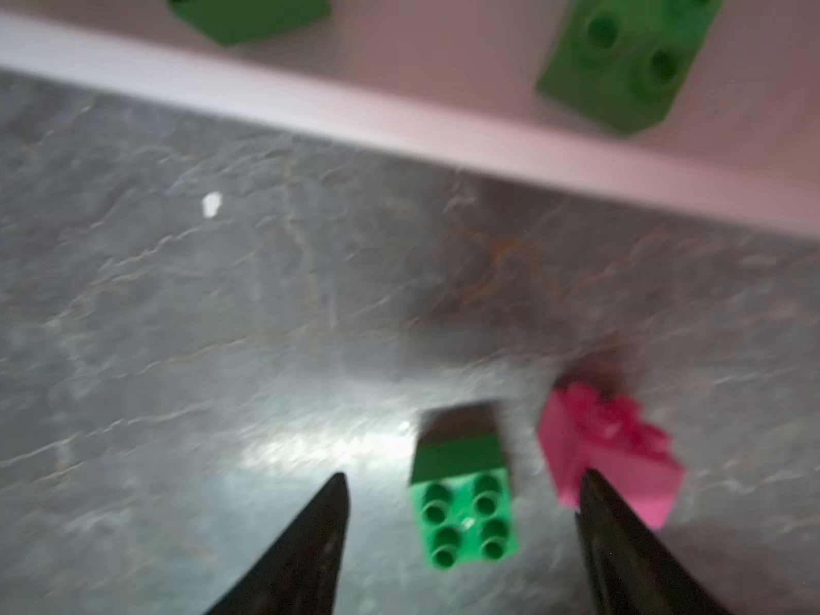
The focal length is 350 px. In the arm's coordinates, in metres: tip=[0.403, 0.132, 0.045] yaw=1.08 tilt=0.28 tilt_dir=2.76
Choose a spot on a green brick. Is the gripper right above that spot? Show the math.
Green brick: at (459, 483)
Spot straight below the gripper: (457, 432)
Error right in the picture ≈ 0.002 m
Error up in the picture ≈ -0.007 m
Picture right, in the arm's axes = (cos(yaw), sin(yaw)) = (cos(1.08), sin(1.08)) = (0.471, 0.882)
Picture up, in the arm's axes = (-sin(yaw), cos(yaw)) = (-0.882, 0.471)
Move = error right × picture right + error up × picture up = 0.002 × (0.471, 0.882) + (-0.007) × (-0.882, 0.471) = (0.007, -0.002) m
Goal = tip + move = (0.403, 0.132) + (0.007, -0.002) = (0.410, 0.130) m
Distance to move = √(0.007² + (-0.002)²) = 0.007 m
Lined up (within 0.02 m)? 0.007 < 0.02, so yes
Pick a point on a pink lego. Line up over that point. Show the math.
Pink lego: at (595, 434)
Spot straight below the gripper: (457, 432)
Error right in the picture ≈ 0.040 m
Error up in the picture ≈ 0.014 m
Picture right, in the arm's axes = (cos(yaw), sin(yaw)) = (cos(1.08), sin(1.08)) = (0.471, 0.882)
Picture up, in the arm's axes = (-sin(yaw), cos(yaw)) = (-0.882, 0.471)
Move = error right × picture right + error up × picture up = 0.040 × (0.471, 0.882) + 0.014 × (-0.882, 0.471) = (0.006, 0.042) m
Goal = tip + move = (0.403, 0.132) + (0.006, 0.042) = (0.409, 0.174) m
Distance to move = √(0.006² + 0.042²) = 0.042 m
Lined up already (within 0.02 m)? 0.042 ≥ 0.02, so no
